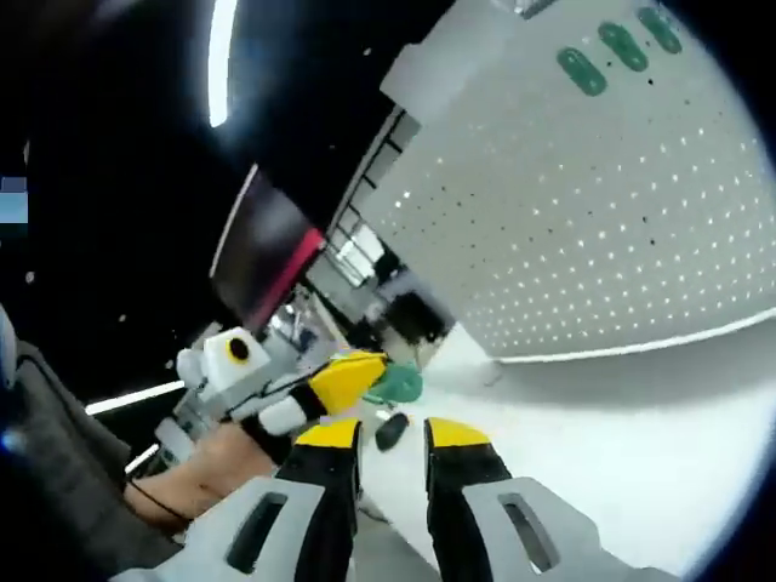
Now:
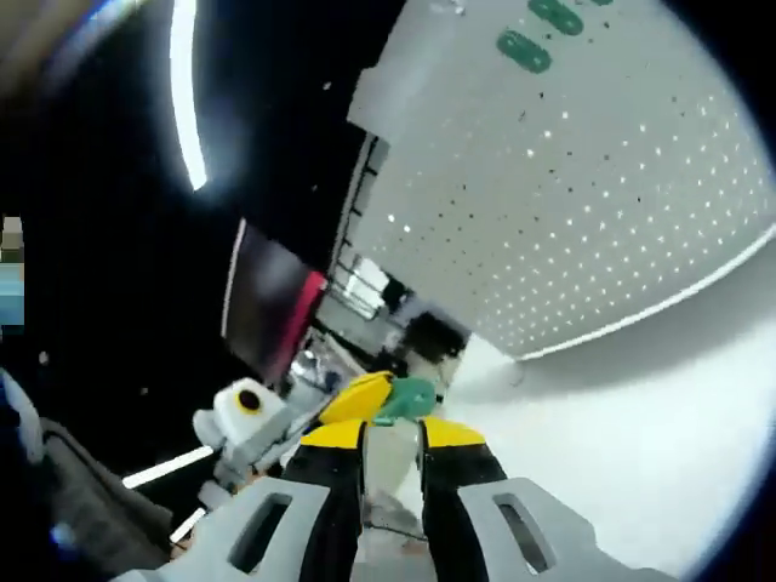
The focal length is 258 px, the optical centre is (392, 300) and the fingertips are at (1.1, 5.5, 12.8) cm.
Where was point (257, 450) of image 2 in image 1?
[236, 399]
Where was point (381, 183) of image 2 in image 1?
[403, 160]
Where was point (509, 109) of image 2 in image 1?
[553, 122]
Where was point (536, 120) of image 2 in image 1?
[576, 139]
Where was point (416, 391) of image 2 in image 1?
[405, 378]
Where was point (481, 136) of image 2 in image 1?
[518, 139]
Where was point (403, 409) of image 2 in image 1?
[390, 392]
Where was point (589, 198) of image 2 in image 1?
[606, 226]
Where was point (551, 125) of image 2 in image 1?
[589, 148]
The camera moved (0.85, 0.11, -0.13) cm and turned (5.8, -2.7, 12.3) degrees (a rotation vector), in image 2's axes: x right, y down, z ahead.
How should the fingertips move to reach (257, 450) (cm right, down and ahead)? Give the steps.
In image 1: (236, 399)
Lens distortion: too large to triangulate
Depth by eye: about 16.3 cm
Right of the camera: about -11.1 cm
Down from the camera: about 12.3 cm
From the fingertips = (right, down, depth) - fingertips = (-11.1, 12.3, 16.3) - (1.1, 5.5, 12.8) = (-12.2, 6.8, 3.5) cm
Between the fingers? no
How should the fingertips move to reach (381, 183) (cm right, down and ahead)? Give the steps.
In image 1: (403, 160)
Lens distortion: too large to triangulate
Depth by eye: about 29.0 cm
Right of the camera: about -1.4 cm
Down from the camera: about -14.1 cm
From the fingertips = (right, down, depth) - fingertips = (-1.4, -14.1, 29.0) - (1.1, 5.5, 12.8) = (-2.5, -19.6, 16.2) cm
Between the fingers? no
